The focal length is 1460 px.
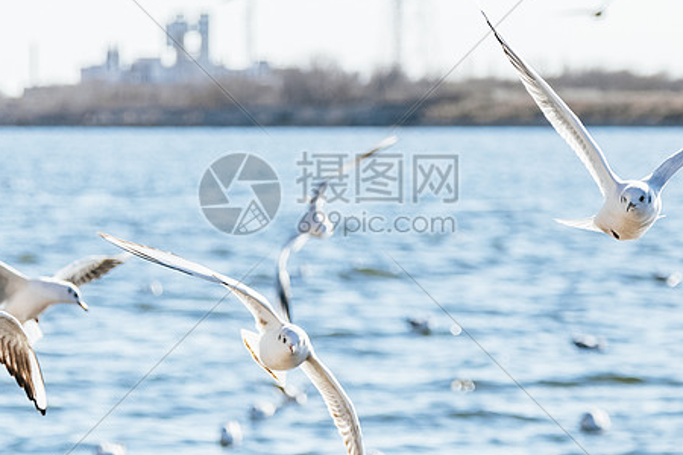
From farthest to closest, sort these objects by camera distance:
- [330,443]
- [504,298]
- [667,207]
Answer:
1. [667,207]
2. [504,298]
3. [330,443]

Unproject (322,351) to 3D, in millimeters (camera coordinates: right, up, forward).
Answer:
(-428, -2780, 32880)

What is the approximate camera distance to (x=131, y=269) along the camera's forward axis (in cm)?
5229

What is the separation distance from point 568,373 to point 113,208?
42.3 meters

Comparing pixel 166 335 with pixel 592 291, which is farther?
pixel 592 291

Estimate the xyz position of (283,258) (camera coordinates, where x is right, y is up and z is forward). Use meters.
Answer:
(-0.49, -0.26, 12.35)

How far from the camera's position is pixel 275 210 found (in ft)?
246

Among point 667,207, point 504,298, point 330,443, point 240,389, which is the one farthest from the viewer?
point 667,207

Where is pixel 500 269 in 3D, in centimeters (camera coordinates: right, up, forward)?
(555, -146, 5122)

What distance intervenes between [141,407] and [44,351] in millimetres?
6649

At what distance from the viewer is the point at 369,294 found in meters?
44.3

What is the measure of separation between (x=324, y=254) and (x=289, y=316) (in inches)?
1784

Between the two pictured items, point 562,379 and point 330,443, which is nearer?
point 330,443

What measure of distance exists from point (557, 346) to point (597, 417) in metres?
8.92

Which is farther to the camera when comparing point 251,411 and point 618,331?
point 618,331

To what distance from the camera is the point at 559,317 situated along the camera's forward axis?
130 feet

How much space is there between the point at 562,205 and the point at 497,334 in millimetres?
38890

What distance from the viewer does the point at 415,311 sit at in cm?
4018

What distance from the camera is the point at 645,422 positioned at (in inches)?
1040

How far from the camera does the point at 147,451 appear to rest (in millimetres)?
24028

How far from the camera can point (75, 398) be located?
92.5 ft

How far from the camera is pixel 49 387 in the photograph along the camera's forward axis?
29.6 m

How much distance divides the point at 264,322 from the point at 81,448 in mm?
14438
